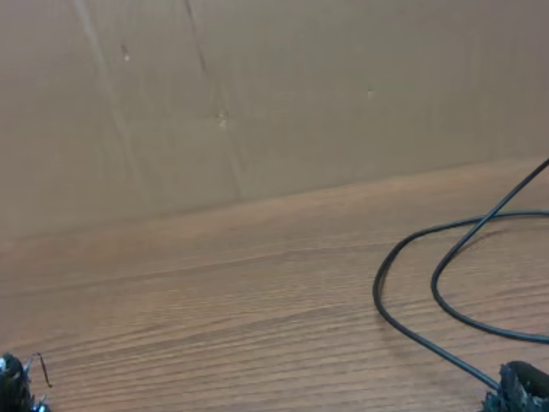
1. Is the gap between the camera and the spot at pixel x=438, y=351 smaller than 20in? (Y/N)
Y
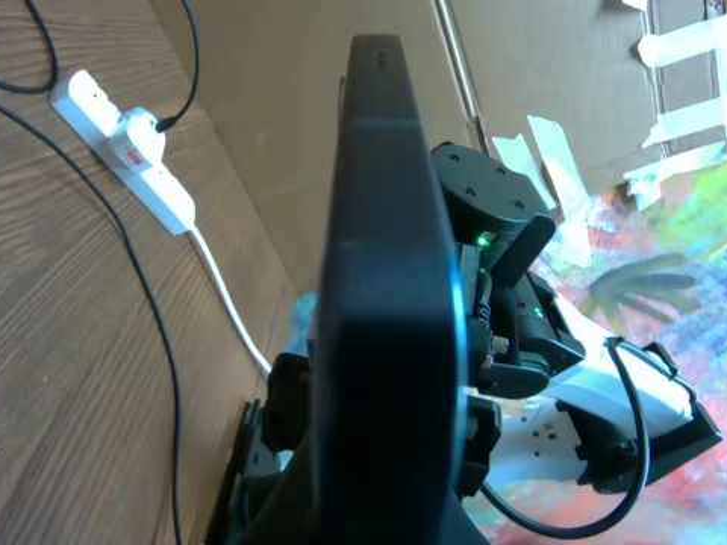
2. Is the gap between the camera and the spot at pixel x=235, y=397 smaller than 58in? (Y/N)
Y
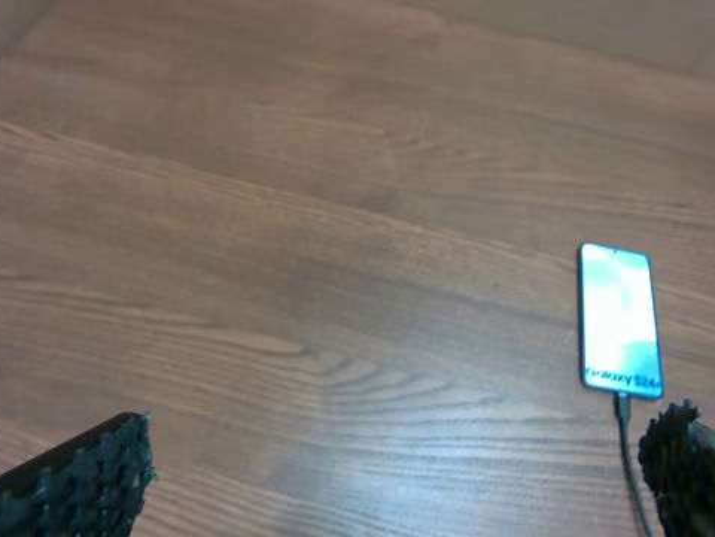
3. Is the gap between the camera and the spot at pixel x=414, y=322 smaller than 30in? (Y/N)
Y
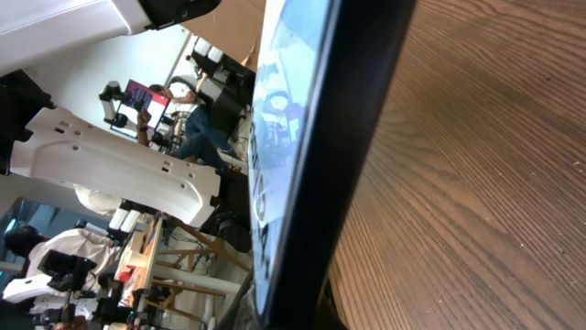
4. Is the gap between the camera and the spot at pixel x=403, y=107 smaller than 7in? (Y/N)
N
